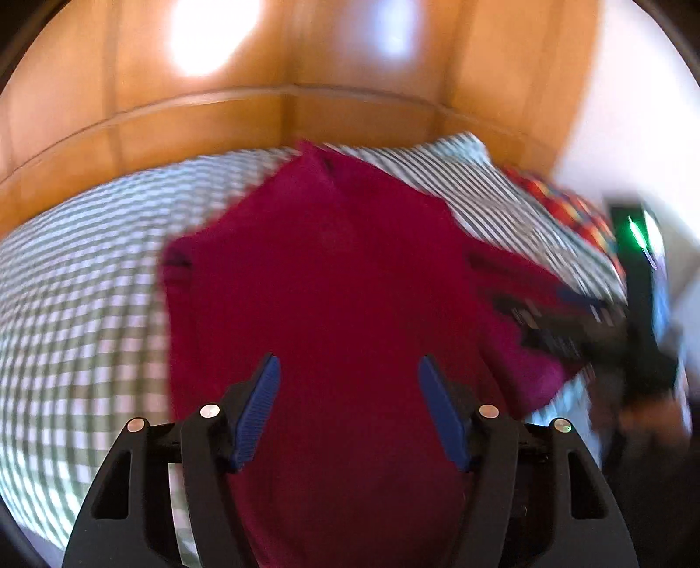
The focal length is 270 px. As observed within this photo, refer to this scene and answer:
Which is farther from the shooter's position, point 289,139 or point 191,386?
point 289,139

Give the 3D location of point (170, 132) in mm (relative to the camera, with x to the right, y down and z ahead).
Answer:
(-348, -314, 374)

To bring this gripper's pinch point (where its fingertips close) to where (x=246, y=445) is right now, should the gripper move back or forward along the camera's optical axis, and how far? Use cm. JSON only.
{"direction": "back", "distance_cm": 6.3}

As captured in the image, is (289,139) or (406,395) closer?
(406,395)

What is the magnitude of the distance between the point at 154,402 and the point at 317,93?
0.571m

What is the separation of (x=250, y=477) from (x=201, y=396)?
0.060 metres

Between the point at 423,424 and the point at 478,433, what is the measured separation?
95 millimetres

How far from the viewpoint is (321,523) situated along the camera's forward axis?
106 mm

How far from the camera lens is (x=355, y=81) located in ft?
1.448

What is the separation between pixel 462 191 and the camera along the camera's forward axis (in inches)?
17.68

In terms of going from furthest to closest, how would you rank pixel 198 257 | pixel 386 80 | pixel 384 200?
pixel 386 80 → pixel 384 200 → pixel 198 257

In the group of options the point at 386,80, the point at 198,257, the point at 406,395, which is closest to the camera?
the point at 406,395

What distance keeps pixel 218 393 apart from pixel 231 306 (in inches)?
2.66

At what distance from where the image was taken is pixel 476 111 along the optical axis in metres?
0.556

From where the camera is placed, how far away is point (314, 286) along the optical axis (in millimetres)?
210

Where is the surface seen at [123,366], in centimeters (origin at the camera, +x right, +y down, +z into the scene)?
(-17.7, 5.9, 15.2)

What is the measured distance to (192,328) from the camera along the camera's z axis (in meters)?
0.177

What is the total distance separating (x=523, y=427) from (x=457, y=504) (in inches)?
3.93

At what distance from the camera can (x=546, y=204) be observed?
552 mm

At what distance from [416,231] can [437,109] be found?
1.623ft

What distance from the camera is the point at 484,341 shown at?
0.650 feet

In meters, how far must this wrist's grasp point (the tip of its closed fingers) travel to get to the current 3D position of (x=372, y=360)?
0.051

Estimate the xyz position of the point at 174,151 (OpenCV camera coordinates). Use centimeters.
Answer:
(-34.9, -28.3, 40.7)

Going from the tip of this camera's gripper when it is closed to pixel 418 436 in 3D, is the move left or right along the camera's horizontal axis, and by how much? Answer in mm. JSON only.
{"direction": "right", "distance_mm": 43}

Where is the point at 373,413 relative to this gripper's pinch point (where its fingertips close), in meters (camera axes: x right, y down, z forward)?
(0.016, 0.040, 0.022)

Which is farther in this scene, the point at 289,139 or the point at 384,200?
the point at 289,139

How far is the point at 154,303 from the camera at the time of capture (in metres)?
0.198
